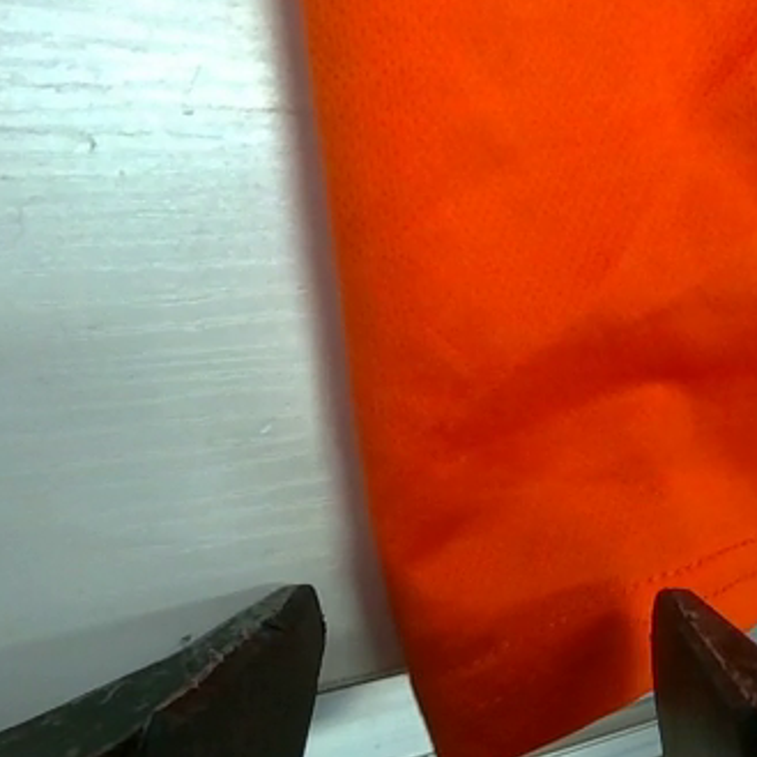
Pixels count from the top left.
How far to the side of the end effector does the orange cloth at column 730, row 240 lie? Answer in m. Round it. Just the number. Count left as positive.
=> -0.04
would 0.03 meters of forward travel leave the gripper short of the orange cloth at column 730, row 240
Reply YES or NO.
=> YES
